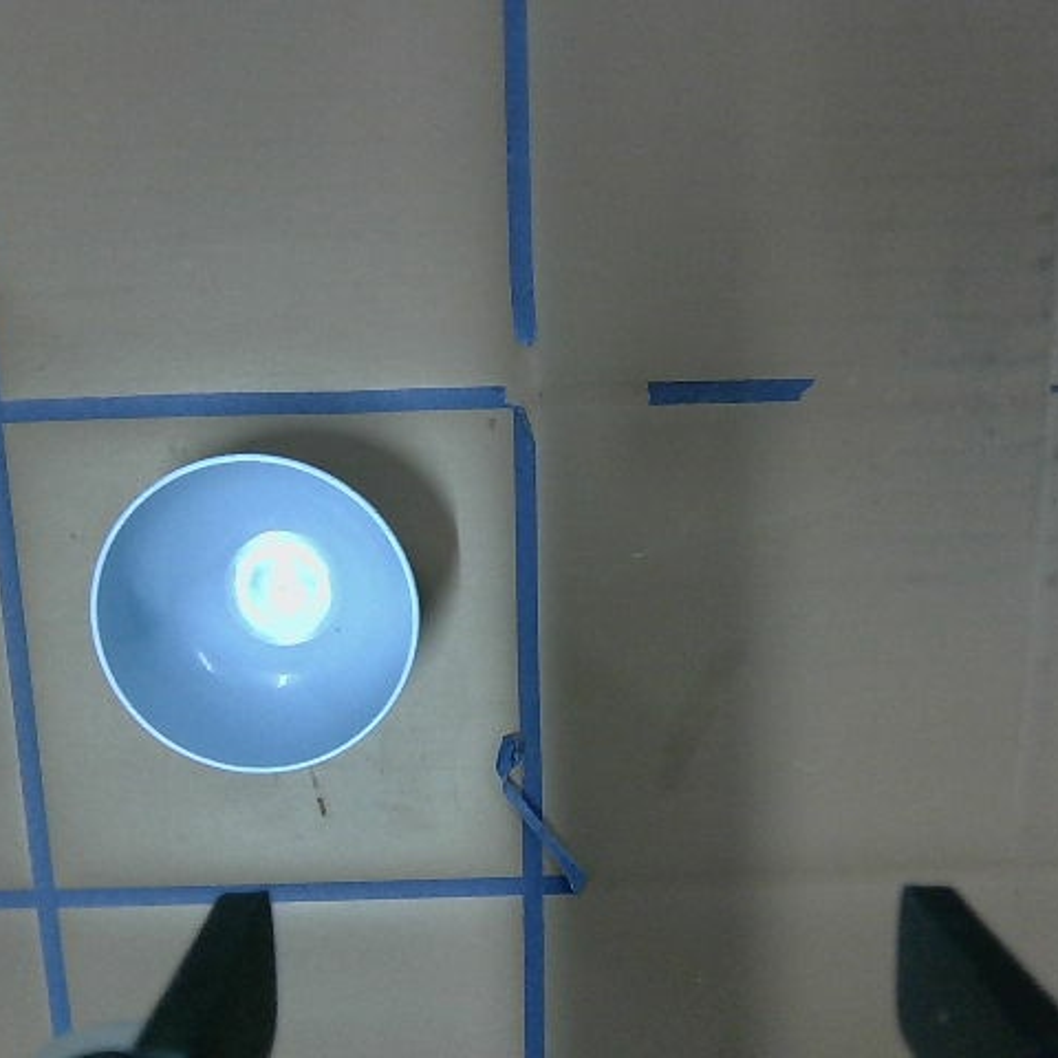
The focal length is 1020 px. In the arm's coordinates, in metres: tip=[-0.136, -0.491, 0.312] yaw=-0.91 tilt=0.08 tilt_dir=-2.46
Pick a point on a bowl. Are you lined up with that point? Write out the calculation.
Bowl: at (254, 596)
Where the gripper would land: (538, 533)
Error right in the image ≈ -0.133 m
Error up in the image ≈ -0.029 m
Image right, in the arm's axes = (cos(yaw), sin(yaw)) = (cos(-0.91), sin(-0.91)) = (0.614, -0.790)
Image up, in the arm's axes = (-sin(yaw), cos(yaw)) = (0.790, 0.614)
Move = error right * image right + error up * image up = -0.133 * (0.614, -0.790) + (-0.029) * (0.790, 0.614) = (-0.105, 0.087) m
New position = tip + move = (-0.136, -0.491) + (-0.105, 0.087) = (-0.241, -0.404) m
Length of the move = sqrt((-0.105)^2 + 0.087^2) = 0.136 m
Lined up (within 0.02 m)? 0.136 >= 0.02, so no
